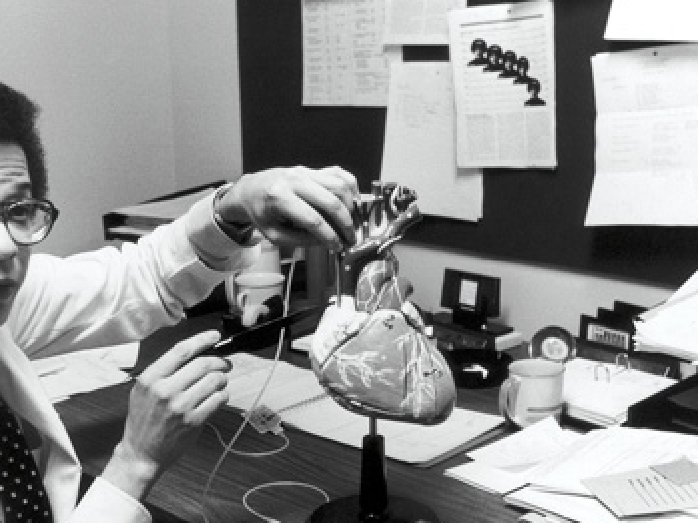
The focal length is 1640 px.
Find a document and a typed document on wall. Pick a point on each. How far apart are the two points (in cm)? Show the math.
Document: pixel (659, 136), depth: about 247.6 cm
Typed document on wall: pixel (505, 84), depth: about 265.4 cm
Difference in the image plane: about 23.0 cm
Depth difference = 265.4 - 247.6 = 17.8 cm
Straight-line distance = sqrt(difference in the image plane^2 + depth difference^2) = sqrt(23.0^2 + 17.8^2) = 29.1 cm
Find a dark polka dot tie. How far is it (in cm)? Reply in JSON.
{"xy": [8, 468], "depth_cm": 212.2}
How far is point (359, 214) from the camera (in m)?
2.12
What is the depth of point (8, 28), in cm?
305.9
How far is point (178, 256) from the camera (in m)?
2.44
